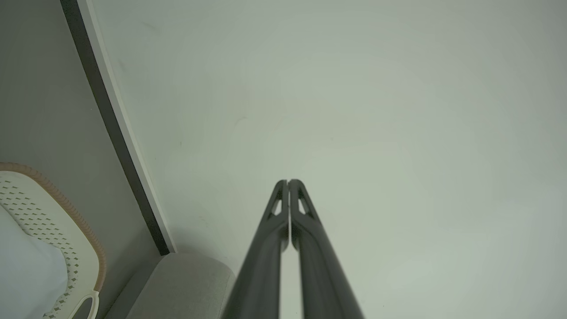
Question: What's the distance to the basket at 53,221 from the camera position in centimeters? Digits only.
Answer: 34.6

Question: What's the distance to the point at 400,253 from the camera position in centimeters? Digits only.
Answer: 80.0

Question: What's the distance to the point at 393,99 from the camera position in centimeters? Digits only.
Answer: 52.6

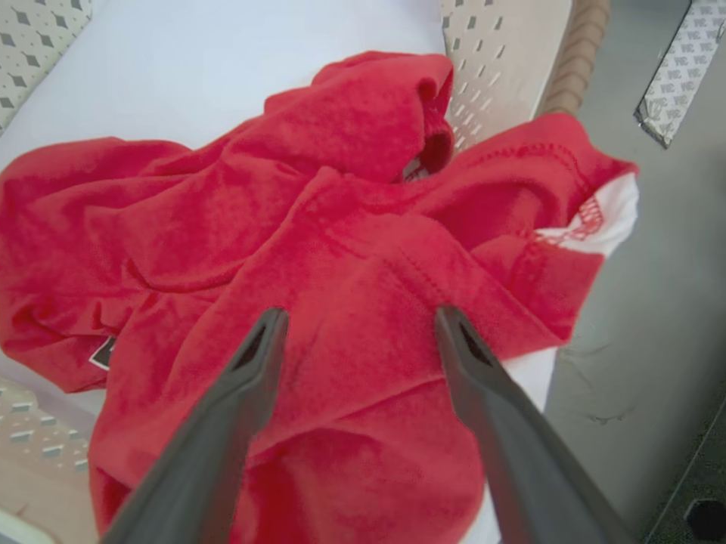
Question: What's the distance to the point at 504,431 from the camera position in centimeters? Digits only.
Answer: 7.0

Question: What's the distance to the red clothing at 293,226 from the camera position in centimeters? Digits only.
Answer: 12.5

Question: What's the distance to the point at 618,320 from the camera position in centimeters? Digits only.
Answer: 29.1

